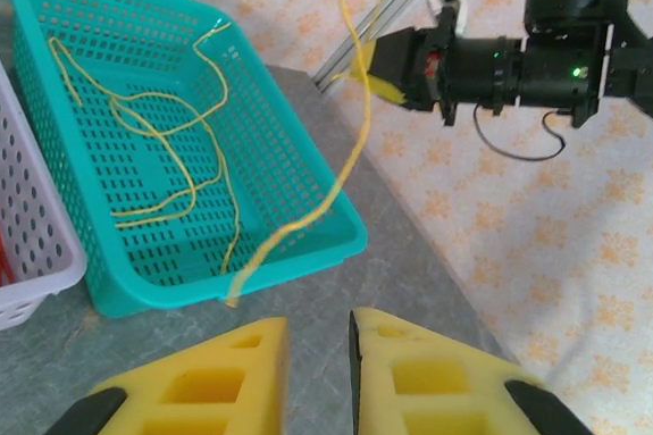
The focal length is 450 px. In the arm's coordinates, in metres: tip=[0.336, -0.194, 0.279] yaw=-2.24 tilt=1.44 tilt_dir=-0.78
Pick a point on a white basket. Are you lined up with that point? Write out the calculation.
White basket: at (43, 249)
Going straight down, the gripper lands: below the picture
Offset right in the picture ≈ -0.060 m
Offset up in the picture ≈ 0.142 m
Picture right, in the arm's axes = (cos(yaw), sin(yaw)) = (cos(-2.24), sin(-2.24)) = (-0.620, -0.784)
Picture up, in the arm's axes = (-sin(yaw), cos(yaw)) = (0.784, -0.620)
Move = offset right * picture right + offset up * picture up = -0.060 * (-0.620, -0.784) + 0.142 * (0.784, -0.620) = (0.149, -0.041) m
Goal = tip + move = (0.336, -0.194) + (0.149, -0.041) = (0.485, -0.235) m
Length of the move = sqrt(0.149^2 + (-0.041)^2) = 0.155 m
Lined up (within 0.02 m)? 0.155 >= 0.02, so no
